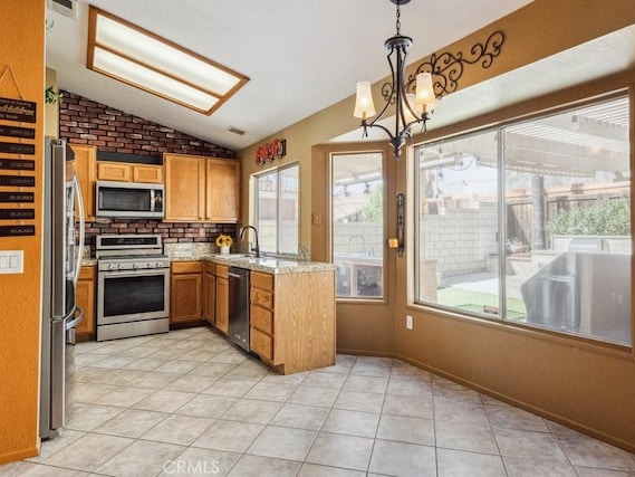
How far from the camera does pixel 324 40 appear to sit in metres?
2.76

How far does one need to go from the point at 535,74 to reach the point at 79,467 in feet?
10.7

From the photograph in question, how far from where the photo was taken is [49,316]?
222 cm

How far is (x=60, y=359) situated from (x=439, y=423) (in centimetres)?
231

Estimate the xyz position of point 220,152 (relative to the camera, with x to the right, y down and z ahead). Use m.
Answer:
(-1.38, -1.22, 5.56)

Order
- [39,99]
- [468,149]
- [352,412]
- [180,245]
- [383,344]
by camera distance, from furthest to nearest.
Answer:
1. [180,245]
2. [383,344]
3. [468,149]
4. [352,412]
5. [39,99]

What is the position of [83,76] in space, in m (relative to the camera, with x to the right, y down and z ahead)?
(-2.48, -1.71, 4.14)

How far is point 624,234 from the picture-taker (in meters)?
2.27

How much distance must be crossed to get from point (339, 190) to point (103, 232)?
3029 mm

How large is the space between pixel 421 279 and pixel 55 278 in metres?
2.82

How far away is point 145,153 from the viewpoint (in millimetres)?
5048

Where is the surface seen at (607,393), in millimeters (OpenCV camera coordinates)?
(1692, 904, 2261)

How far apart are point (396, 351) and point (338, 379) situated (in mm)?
795

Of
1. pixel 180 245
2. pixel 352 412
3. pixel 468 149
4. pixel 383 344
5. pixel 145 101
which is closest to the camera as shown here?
pixel 352 412

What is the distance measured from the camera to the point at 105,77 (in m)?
4.08

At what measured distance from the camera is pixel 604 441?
2.25 m

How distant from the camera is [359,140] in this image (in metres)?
3.79

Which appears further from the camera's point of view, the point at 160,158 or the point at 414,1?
the point at 160,158

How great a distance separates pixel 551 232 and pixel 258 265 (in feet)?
7.65

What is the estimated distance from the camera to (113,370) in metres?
3.44

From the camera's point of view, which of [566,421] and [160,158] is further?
[160,158]

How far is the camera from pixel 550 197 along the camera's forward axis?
104 inches

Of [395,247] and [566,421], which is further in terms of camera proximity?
[395,247]
